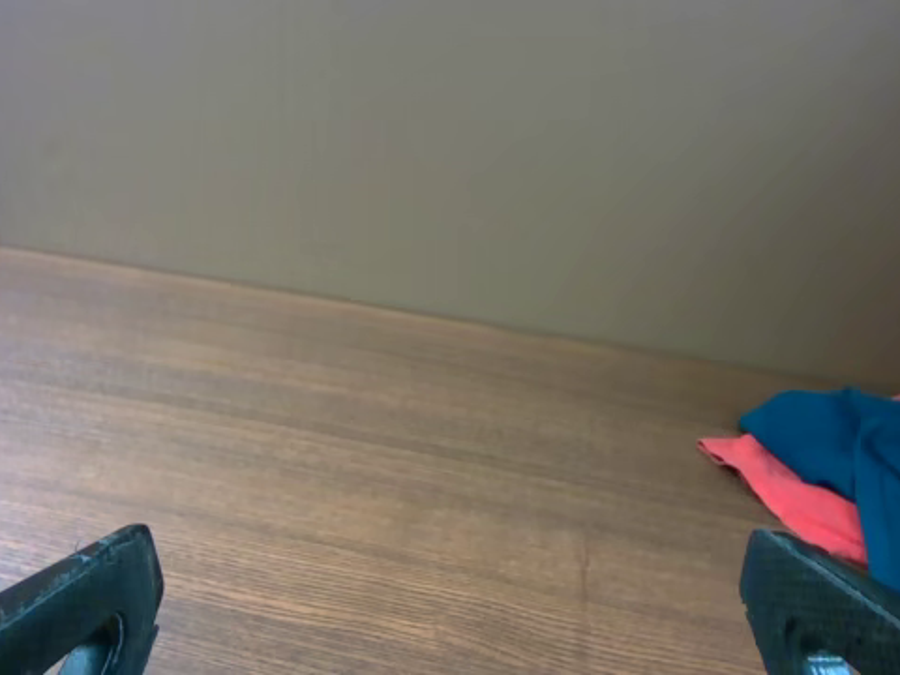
In the pointing direction, the distance still to close between the jaws and the red garment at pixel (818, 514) is 25.8 cm.
The TCP must translate sideways to align with the red garment, by 24.2 cm to the right.
